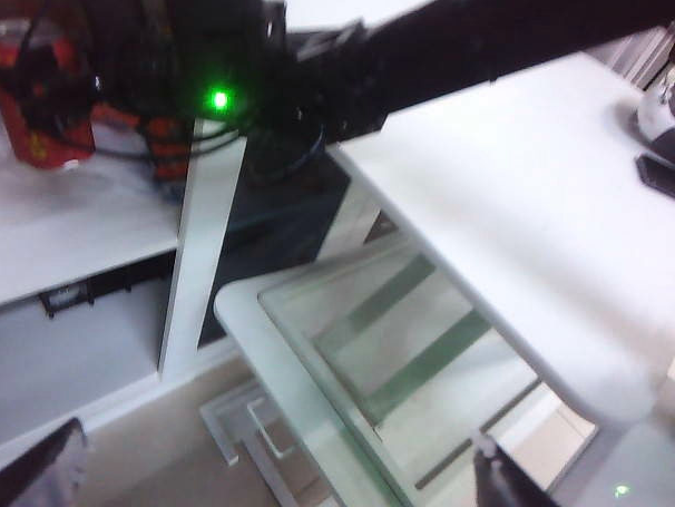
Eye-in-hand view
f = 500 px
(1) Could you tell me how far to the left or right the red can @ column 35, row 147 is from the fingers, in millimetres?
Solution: 232 mm left or so.
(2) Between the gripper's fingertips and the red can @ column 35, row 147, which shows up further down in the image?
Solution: In the image, the gripper's fingertips appear further down.
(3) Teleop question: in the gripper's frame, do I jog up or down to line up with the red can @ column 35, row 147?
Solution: The gripper should go down.
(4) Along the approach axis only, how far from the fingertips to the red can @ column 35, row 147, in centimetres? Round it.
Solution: 33 cm more.
